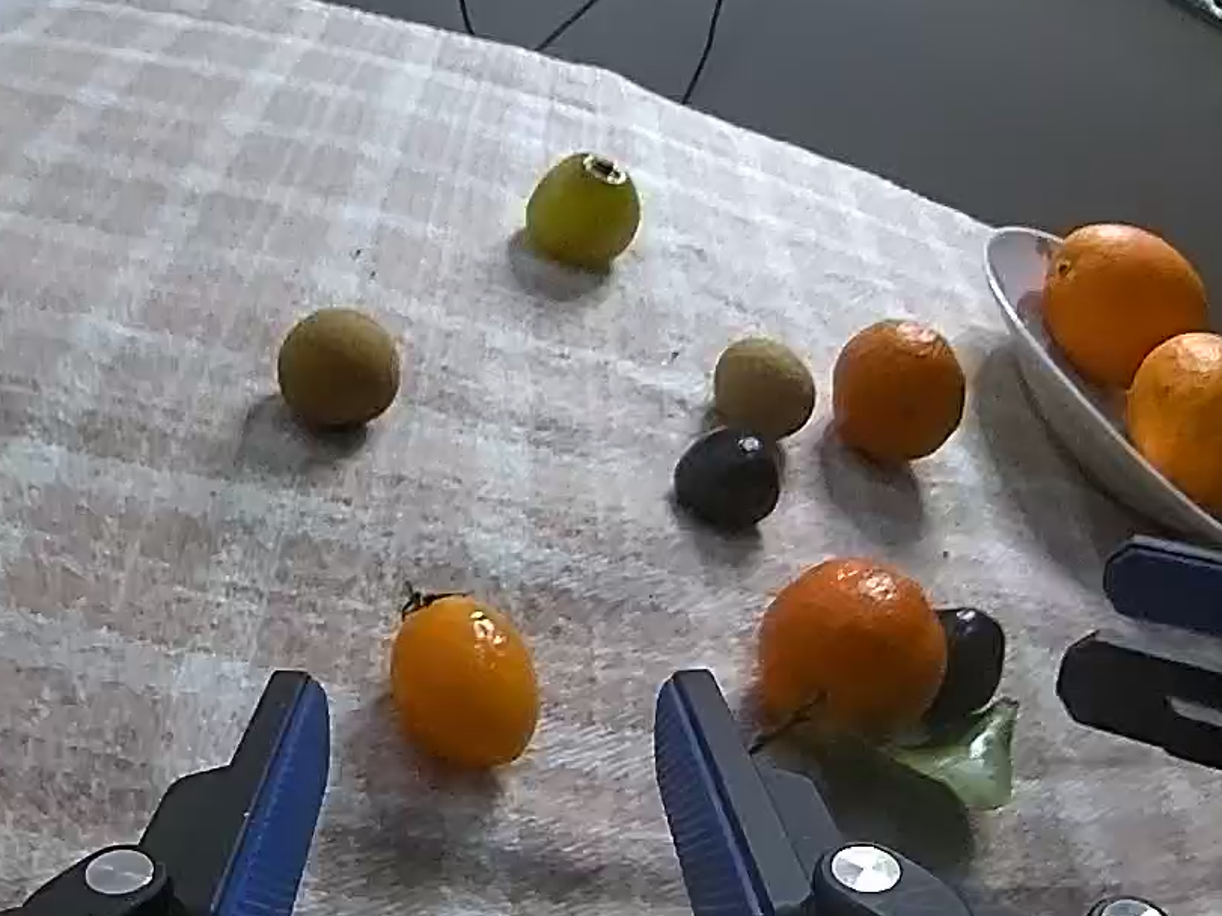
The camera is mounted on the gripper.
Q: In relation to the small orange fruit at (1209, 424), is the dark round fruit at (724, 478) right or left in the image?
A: Left
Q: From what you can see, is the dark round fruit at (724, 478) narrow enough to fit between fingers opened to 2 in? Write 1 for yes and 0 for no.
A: 1
